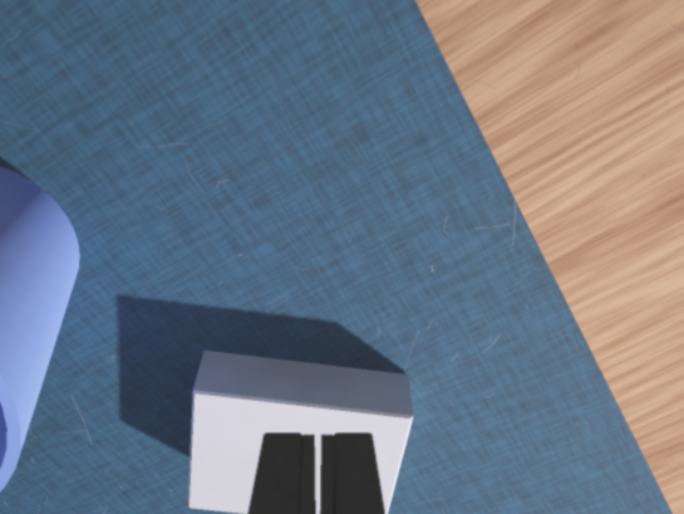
1. What's the camera's distance to the box located at x=285, y=404? I need it in inches.
8.6
2. Looking at this photo, what's the depth of the spot at pixel x=221, y=352? I need it in inches.
9.2
3. From this vantage point, how far off is the spot at pixel x=670, y=382? I need it in inches.
9.5
4. Please report how much more distance separates the camera from the spot at pixel x=347, y=78 than from the spot at pixel x=26, y=360. I need it in inches.
1.2
5. I want to know how far the spot at pixel x=42, y=16 is from the camera. I need it in inches.
7.1
6. Find the depth of the spot at pixel x=390, y=146. I need it in inches.
7.8
